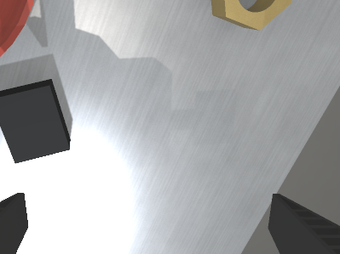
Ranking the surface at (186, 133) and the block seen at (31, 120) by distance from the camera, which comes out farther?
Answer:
The surface at (186, 133).
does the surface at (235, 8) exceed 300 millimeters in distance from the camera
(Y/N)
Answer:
N.
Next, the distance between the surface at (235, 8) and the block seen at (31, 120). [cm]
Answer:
12.7 centimeters.
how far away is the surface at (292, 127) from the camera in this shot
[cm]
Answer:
25.0 centimeters.
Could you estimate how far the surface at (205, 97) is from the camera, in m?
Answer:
0.225 meters.
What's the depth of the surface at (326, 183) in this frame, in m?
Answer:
1.221 meters.
